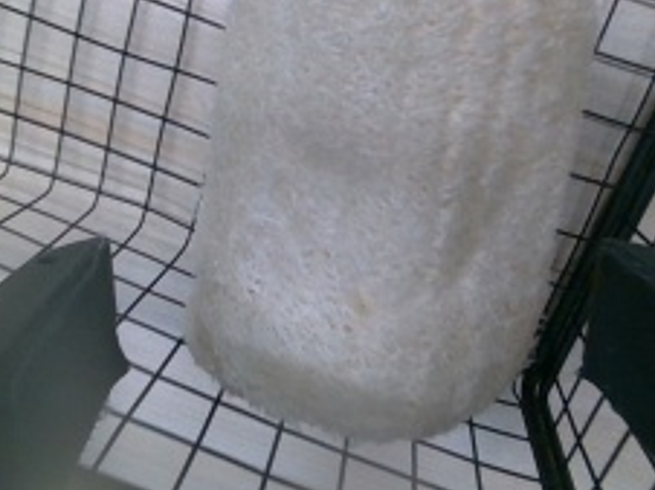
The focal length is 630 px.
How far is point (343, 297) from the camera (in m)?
0.093
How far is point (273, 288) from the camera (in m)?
0.097
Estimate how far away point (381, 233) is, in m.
0.090
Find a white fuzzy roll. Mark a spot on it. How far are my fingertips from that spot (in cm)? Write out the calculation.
Where the fingertips would meet: at (344, 271), depth ≈ 11.2 cm
White fuzzy roll: at (412, 24), depth ≈ 8.2 cm
Forward = object depth − fingertip depth = 8.2 − 11.2 = -3.0 cm
Right of the fingertips ≈ 0.7 cm
Down from the fingertips ≈ -3.4 cm
Total distance = √(forward² + right² + down²) = √((-3.0)² + 0.7² + (-3.4)²) = 4.6 cm
